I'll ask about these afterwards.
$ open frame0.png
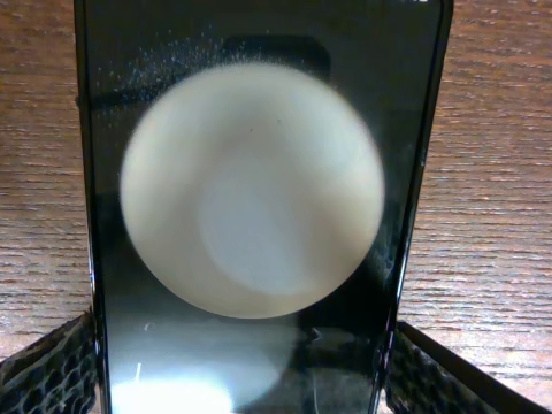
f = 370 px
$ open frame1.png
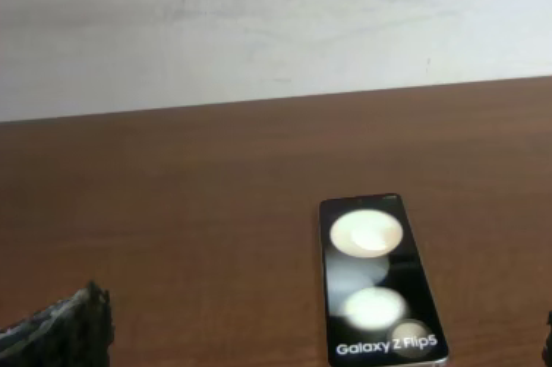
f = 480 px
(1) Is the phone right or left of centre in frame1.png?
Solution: right
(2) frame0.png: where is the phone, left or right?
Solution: left
